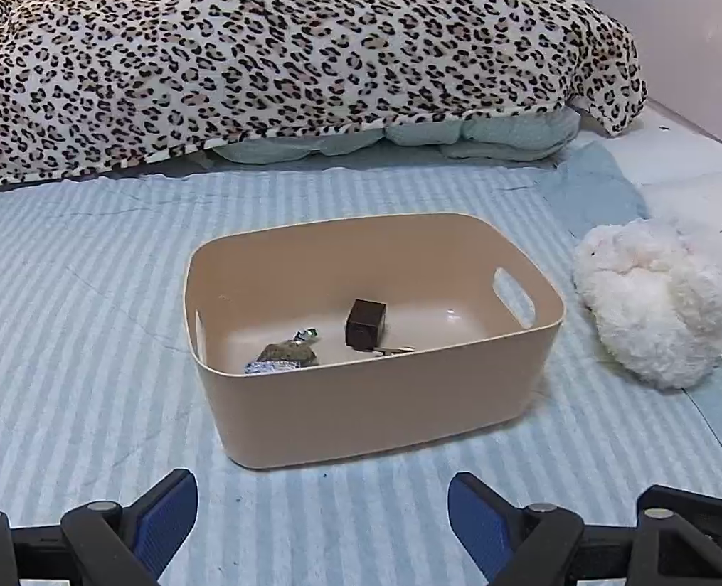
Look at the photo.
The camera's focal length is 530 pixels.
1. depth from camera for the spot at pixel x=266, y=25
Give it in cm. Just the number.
74.8
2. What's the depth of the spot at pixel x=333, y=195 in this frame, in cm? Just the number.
80.0
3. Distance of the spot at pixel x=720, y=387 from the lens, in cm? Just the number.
50.1
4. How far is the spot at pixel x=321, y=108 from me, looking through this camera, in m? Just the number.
0.822
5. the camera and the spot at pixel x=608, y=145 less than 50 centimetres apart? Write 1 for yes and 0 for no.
0
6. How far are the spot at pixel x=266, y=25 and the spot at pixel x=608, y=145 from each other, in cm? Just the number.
65.0
